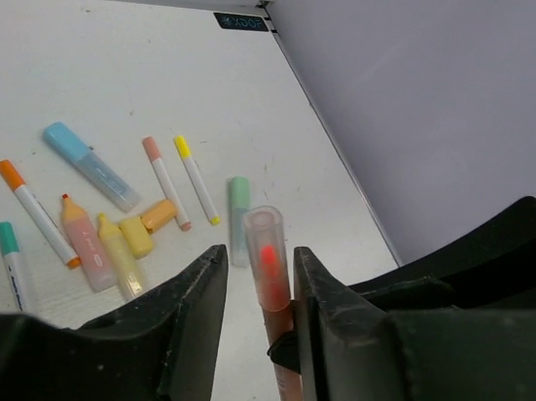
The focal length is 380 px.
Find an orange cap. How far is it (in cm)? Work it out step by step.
Position in the image: (6, 169)
Endpoints: (0, 161), (19, 186)
Size in pixels = sqrt((19 - 0)^2 + (186 - 161)^2) = 31 px
Physical size ≈ 3.0 cm
Distance = focal length * physical size / size in pixels = 380 * 3.0 / 31 = 36.8 cm
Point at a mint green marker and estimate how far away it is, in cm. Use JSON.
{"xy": [19, 280], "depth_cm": 33.6}
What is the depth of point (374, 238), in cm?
62.7
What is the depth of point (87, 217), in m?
0.383
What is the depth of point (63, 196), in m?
0.380
